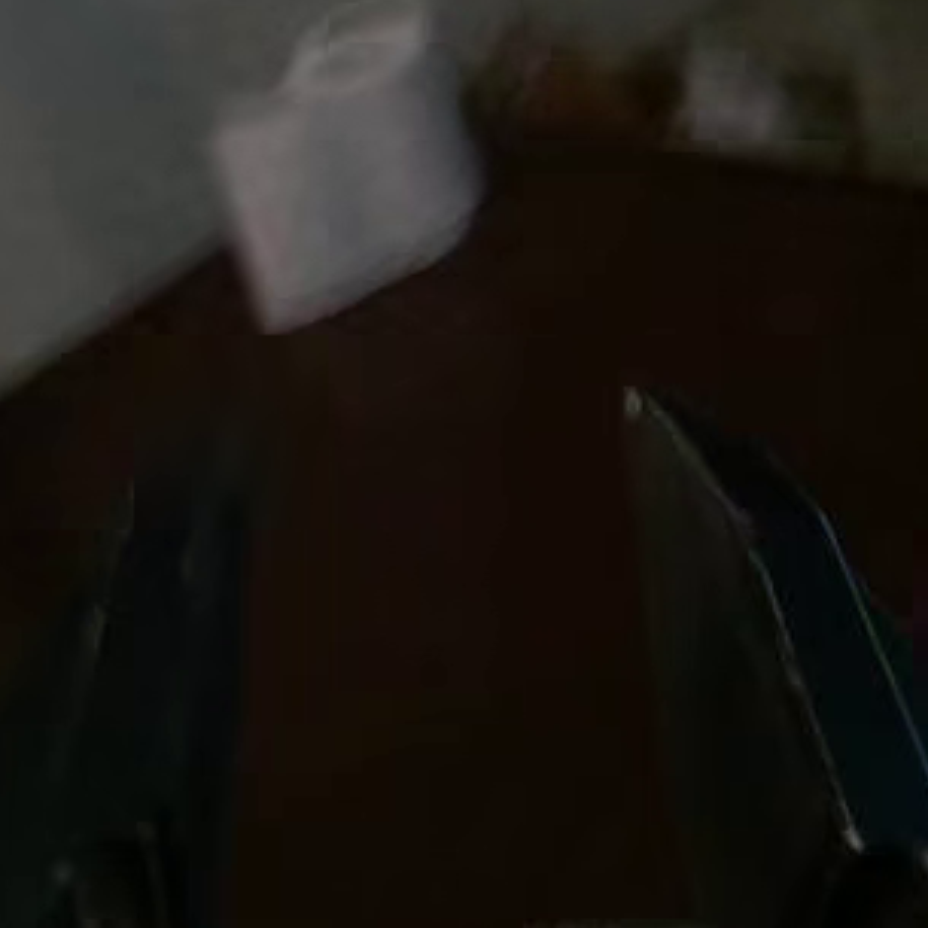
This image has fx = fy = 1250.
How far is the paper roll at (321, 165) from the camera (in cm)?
56.9
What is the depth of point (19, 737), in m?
0.074
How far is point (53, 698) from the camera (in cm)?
7.5
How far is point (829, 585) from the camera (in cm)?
8.0
